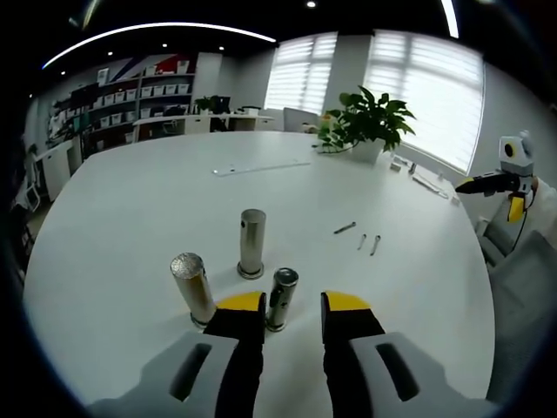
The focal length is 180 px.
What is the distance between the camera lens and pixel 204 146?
0.557 meters

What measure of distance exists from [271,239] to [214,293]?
3.87 inches

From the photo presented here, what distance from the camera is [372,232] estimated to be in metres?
0.270

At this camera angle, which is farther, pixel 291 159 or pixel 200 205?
pixel 291 159

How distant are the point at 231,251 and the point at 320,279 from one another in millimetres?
99

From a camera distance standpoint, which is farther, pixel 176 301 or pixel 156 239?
pixel 156 239

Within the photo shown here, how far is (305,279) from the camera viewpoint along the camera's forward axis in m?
0.176

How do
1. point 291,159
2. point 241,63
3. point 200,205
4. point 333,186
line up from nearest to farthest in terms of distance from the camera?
point 200,205
point 333,186
point 291,159
point 241,63

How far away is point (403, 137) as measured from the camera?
1908 millimetres

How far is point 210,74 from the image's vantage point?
3500 mm

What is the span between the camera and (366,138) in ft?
2.328

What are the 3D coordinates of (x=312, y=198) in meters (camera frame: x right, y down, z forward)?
(0.042, -0.027, 0.338)

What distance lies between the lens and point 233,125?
326.3 cm

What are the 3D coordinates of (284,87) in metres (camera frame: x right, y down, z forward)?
(-0.123, -2.561, 3.149)

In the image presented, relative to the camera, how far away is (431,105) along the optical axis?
148.0 centimetres

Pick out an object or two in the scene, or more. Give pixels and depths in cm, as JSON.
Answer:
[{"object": "shortest pin", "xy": [280, 297], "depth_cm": 9.6}]

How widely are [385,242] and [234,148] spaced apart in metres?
0.533

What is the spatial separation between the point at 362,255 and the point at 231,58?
231.22 inches
